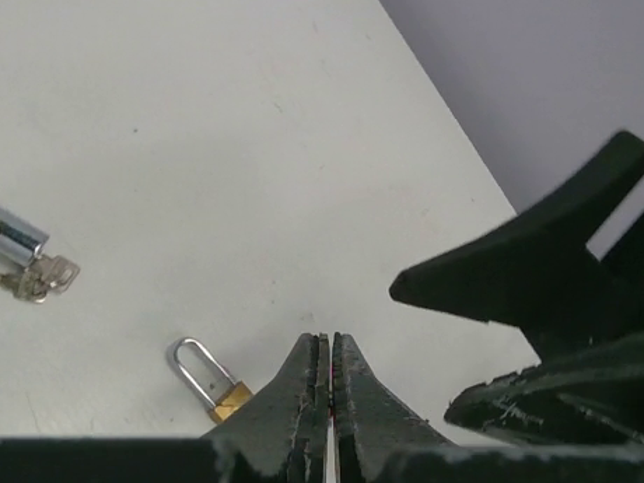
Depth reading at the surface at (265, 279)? ~42.4 cm
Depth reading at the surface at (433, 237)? ~58.0 cm
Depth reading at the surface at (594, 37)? ~64.2 cm
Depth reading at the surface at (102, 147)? ~39.2 cm
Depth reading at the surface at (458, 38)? ~73.8 cm
